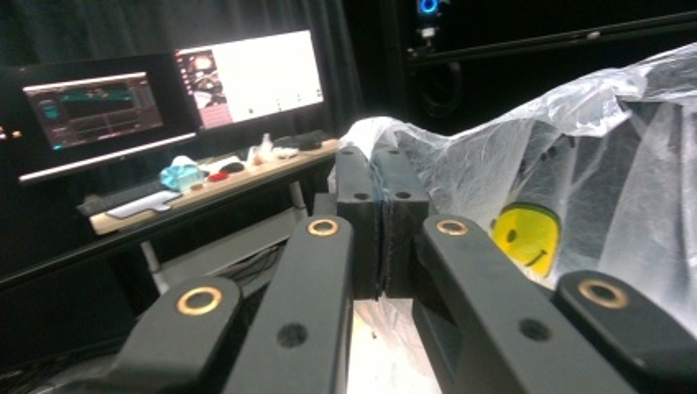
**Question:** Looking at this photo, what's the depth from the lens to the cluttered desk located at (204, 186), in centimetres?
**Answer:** 125.0

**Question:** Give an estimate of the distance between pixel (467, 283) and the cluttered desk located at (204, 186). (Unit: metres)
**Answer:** 1.301

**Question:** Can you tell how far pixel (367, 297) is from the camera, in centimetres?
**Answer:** 9.6

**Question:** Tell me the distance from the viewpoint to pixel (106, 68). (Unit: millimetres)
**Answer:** 1282

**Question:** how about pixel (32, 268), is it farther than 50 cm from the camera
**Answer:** yes

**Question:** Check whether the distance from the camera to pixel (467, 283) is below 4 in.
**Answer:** yes

